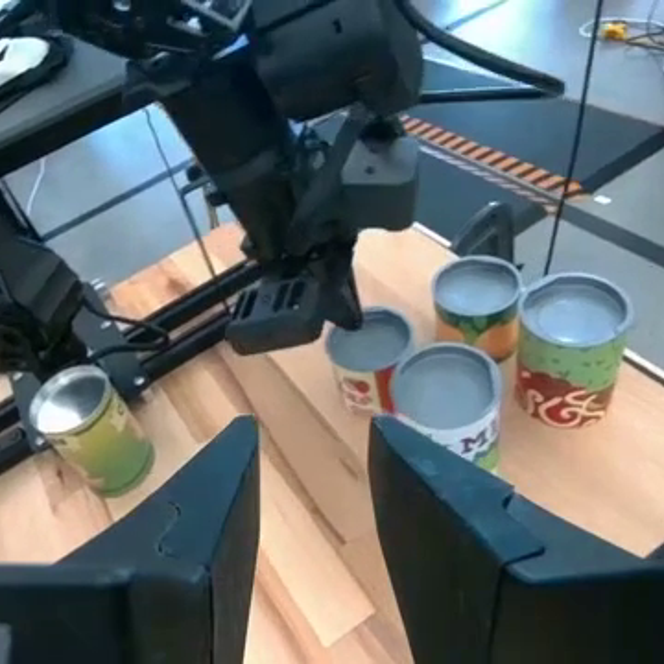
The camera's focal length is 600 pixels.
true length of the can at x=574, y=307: 10 centimeters
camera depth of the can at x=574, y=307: 38 centimeters
